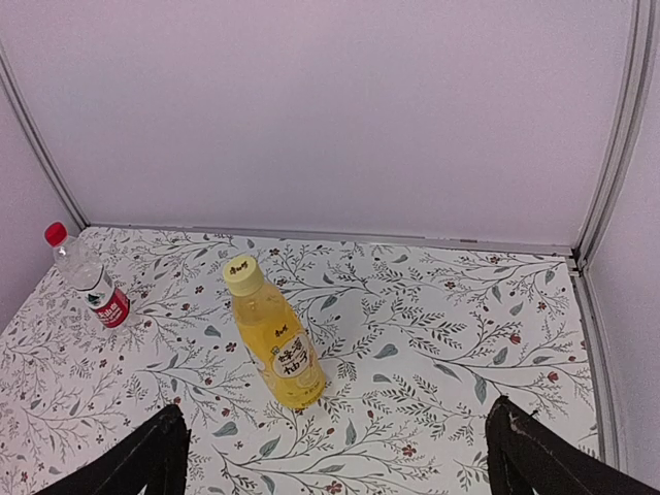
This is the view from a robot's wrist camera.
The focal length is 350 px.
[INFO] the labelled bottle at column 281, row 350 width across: 5 centimetres
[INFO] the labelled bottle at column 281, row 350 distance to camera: 31 centimetres
